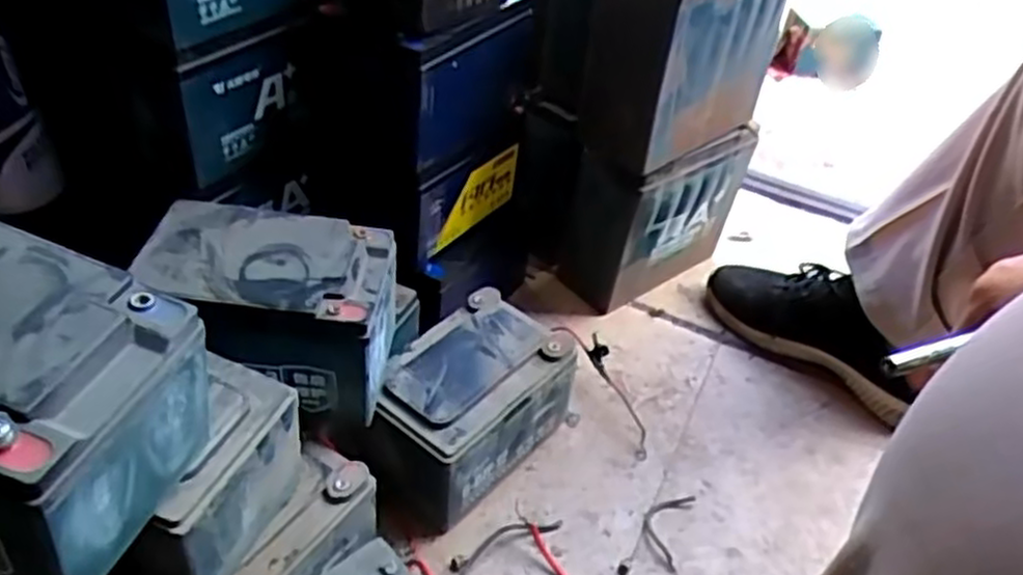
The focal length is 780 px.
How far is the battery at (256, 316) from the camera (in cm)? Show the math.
Endpoints: (129, 272), (394, 333)
Physical span ≈ 18.3 cm
Span in the image = sqrt((394 - 129)^2 + (333 - 272)^2) = 272 px
Depth = focal length * physical span / span in the image = 780 * 18.3 / 272 = 52.5 cm
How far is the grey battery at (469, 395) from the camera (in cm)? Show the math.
Endpoints: (399, 497), (568, 335)
Physical span ≈ 18.1 cm
Span in the image = sqrt((568 - 399)^2 + (497 - 335)^2) = 234 px
Depth = focal length * physical span / span in the image = 780 * 18.1 / 234 = 60.3 cm
